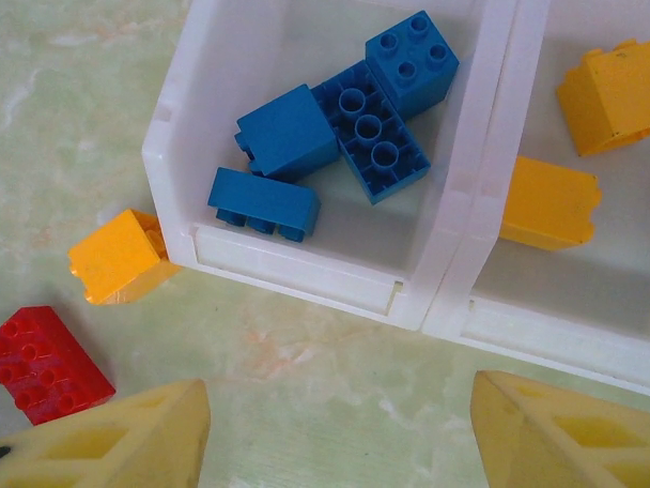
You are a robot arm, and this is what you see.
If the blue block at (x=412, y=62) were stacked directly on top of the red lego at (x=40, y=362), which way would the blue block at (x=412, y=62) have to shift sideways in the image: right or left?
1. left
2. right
1. left
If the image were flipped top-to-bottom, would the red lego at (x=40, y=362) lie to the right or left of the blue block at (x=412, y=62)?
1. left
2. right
1. left
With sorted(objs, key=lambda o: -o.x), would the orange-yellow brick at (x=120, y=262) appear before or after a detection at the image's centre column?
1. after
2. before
1. after
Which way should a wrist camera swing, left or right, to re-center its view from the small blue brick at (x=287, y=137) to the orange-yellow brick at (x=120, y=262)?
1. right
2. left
2. left
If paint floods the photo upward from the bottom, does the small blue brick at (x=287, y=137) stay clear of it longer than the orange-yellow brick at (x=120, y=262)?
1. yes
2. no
1. yes
